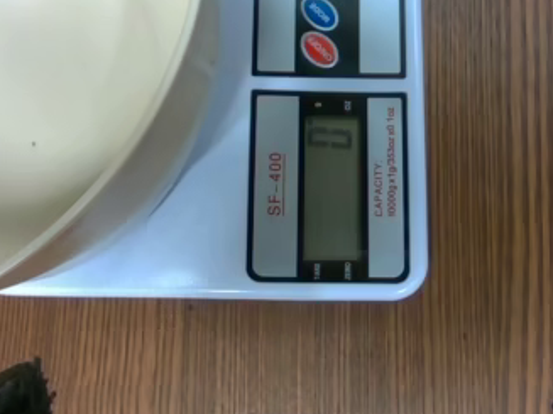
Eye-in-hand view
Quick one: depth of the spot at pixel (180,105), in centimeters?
12.5cm
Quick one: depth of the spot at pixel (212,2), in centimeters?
13.0cm
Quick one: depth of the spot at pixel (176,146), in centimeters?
13.8cm
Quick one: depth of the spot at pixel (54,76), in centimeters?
20.8cm
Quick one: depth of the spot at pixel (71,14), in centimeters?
21.0cm
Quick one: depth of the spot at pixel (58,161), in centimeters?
20.2cm
